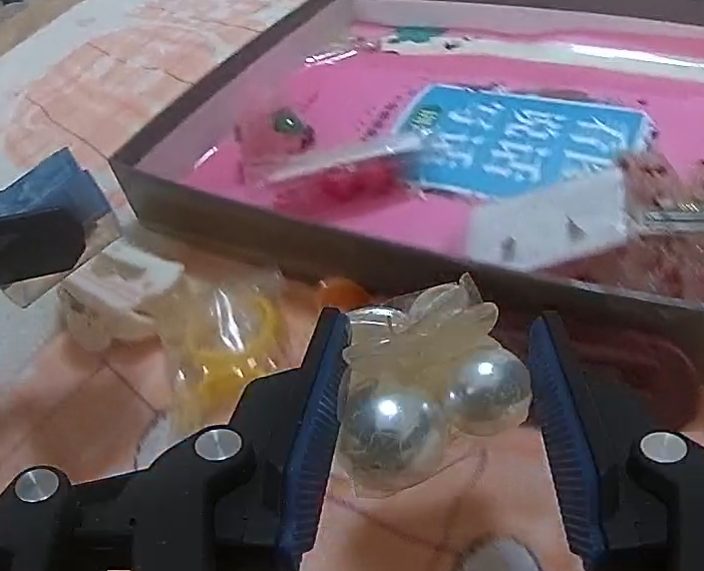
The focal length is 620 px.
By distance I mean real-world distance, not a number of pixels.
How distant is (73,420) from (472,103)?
24.6cm

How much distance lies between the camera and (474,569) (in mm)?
155

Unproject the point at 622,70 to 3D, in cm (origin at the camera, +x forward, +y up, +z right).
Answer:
(30.6, 11.8, 15.1)

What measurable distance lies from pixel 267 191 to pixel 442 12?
18.3 cm

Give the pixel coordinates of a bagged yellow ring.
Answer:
(225,360)

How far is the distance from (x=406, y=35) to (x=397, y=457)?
1.094ft

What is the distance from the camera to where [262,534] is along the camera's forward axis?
0.075 m

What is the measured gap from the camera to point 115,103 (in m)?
0.401

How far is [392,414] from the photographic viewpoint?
11.6 cm

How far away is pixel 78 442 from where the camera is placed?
0.686ft

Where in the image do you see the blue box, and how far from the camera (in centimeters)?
(43, 186), 16.9 centimeters

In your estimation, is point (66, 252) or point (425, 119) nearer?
point (66, 252)

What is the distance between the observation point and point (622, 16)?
31.1 centimetres

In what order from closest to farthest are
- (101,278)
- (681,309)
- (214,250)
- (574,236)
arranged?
1. (681,309)
2. (574,236)
3. (101,278)
4. (214,250)

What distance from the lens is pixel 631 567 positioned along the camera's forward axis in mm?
67

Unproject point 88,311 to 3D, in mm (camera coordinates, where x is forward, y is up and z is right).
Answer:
(230, -13, -105)

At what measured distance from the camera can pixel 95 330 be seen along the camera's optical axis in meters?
0.234

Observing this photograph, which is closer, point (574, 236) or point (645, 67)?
point (574, 236)

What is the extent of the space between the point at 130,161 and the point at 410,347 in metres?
0.222
